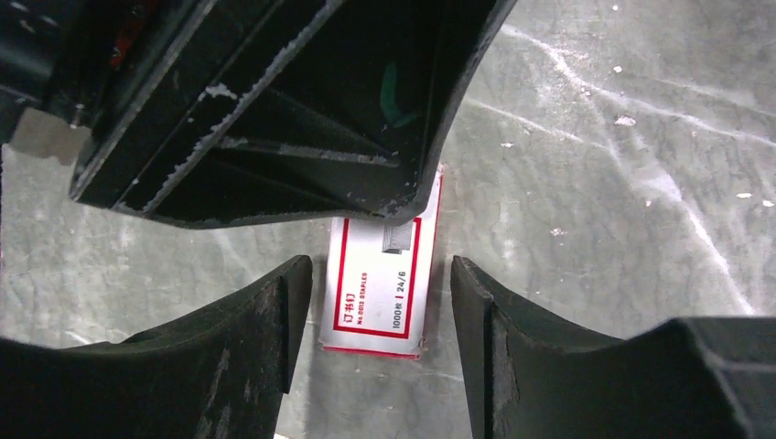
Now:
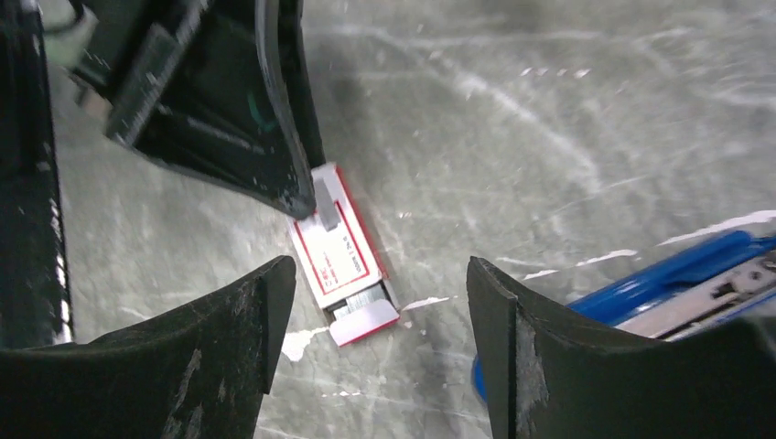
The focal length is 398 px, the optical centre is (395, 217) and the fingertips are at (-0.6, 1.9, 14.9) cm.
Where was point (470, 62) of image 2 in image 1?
[671, 152]
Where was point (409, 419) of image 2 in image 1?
out of view
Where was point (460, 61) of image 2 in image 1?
[657, 146]
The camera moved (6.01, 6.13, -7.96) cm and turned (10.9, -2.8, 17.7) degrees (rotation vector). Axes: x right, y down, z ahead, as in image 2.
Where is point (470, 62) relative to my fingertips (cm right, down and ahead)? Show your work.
Match in image 1: (671, 152)
Lens distortion: small
Without the rotation = (671, 152) rotated by (-10.9, 2.8, -17.7) degrees = (669, 143)
Parallax in x = 669 - 470 = 199 px
Pixels from centre = 669 - 395 = 274 px
Depth = (focal length × move right - pixels from centre × move ahead) / parallax = (398 × 6.01 - 274 × (-7.96)) / 199 = (2391.98 - (-2181.04)) / 199 = 4573.02 / 199 = 23.0 cm
Right of the camera = (x - centre x) × depth / focal length = (470 - 395) × 23.0 / 398 = 4.3 cm
Down from the camera = (y - centre y) × depth / focal length = (62 - 217) × 23.0 / 398 = -9.0 cm
From the fingertips = (right, down, depth) - fingertips = (4.3, -9.0, 23.0) - (-0.6, 1.9, 14.9) = (4.9, -10.9, 8.1) cm
Between the fingers? no
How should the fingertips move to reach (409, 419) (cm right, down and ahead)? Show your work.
Match in image 1: out of view, so can't triangulate
Depth by eye ≈ 20.5 cm
Right of the camera = (x - centre x) × depth / focal length = (409 - 395) × 20.5 / 398 = 0.7 cm
Down from the camera = (y - centre y) × depth / focal length = (419 - 217) × 20.5 / 398 = 10.4 cm
From the fingertips = (right, down, depth) - fingertips = (0.7, 10.4, 20.5) - (-0.6, 1.9, 14.9) = (1.3, 8.5, 5.6) cm
Between the fingers? no
